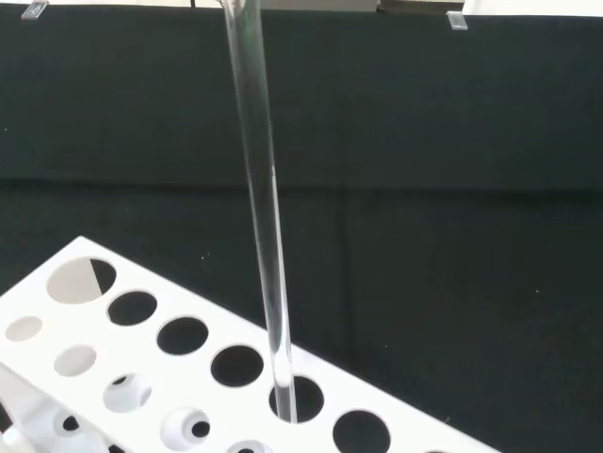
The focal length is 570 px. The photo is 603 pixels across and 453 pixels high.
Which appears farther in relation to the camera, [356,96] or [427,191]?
[356,96]

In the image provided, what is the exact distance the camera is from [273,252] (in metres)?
0.180

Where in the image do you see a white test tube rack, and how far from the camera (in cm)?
(171, 378), 22.9 cm

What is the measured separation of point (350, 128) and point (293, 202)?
11.7cm

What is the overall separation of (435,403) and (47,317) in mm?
208

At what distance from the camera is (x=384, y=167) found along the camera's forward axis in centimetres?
48.5

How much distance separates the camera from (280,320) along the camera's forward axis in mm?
198

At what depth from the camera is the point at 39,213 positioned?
428mm

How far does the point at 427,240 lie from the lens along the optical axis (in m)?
0.422

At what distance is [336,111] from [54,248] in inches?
10.97

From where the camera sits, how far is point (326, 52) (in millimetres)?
632

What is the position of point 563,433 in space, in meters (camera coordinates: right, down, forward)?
(0.140, 0.111, 0.314)

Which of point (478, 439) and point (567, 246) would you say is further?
point (567, 246)

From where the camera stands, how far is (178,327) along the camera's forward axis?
360 mm

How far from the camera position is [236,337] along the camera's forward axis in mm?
245

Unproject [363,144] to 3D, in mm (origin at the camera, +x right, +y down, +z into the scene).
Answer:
(52, -73, 508)

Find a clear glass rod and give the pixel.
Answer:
(261, 209)

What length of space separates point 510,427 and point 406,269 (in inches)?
4.83

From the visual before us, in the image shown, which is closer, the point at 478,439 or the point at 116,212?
the point at 478,439
